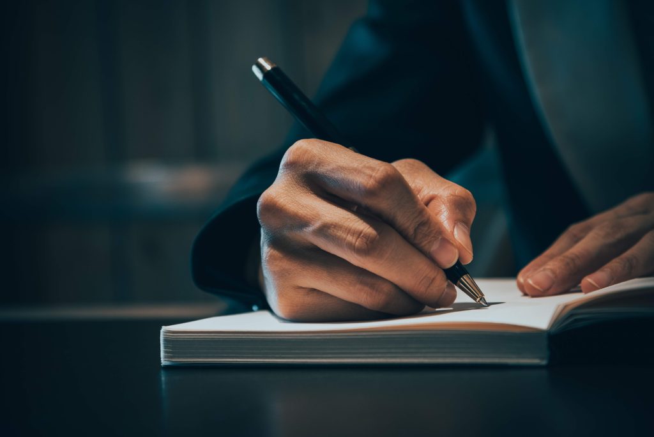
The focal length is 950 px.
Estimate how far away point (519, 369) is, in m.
0.292
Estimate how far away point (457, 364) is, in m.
0.300
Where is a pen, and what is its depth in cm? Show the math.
Position in the image: (334, 136)
Opposite edges: (257, 59), (487, 305)
Size in the image = √((487 − 257)² + (305 − 59)²) = 337 px
Physical size ≈ 13.3 cm
Depth = focal length × physical size ÷ size in the image = 950 × 13.3 ÷ 337 = 37.5 cm
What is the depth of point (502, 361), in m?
0.293
